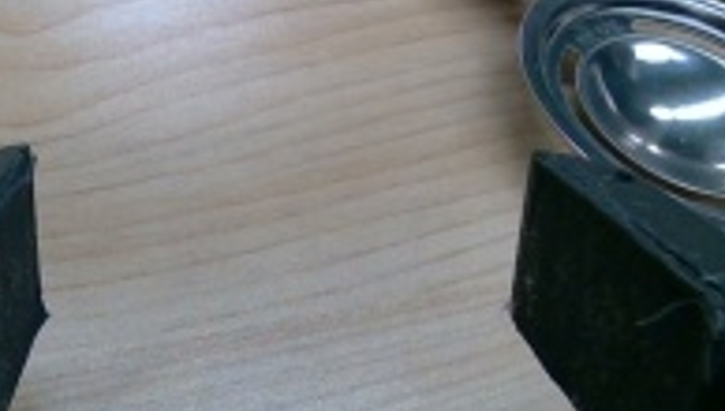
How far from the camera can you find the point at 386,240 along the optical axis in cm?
14.8

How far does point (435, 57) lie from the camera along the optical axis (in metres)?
0.182

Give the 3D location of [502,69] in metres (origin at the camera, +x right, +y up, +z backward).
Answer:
(0.029, 0.030, -0.185)

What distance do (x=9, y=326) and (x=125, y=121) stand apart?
0.071 m

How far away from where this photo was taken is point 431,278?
0.478 ft

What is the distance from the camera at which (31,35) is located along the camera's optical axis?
0.153m

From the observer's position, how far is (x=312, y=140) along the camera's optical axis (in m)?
0.157

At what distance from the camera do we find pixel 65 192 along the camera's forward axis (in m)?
0.134

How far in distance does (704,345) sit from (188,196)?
3.56 inches

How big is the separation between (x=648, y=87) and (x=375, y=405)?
92 mm

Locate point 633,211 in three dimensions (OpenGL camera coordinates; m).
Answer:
(0.026, -0.001, -0.089)

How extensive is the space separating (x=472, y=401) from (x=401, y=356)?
0.013 meters

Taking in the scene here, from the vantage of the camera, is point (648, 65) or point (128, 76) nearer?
point (128, 76)

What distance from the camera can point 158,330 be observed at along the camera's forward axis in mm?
124

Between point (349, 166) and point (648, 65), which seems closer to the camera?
point (349, 166)

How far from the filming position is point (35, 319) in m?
0.107

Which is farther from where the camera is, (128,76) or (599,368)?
(128,76)
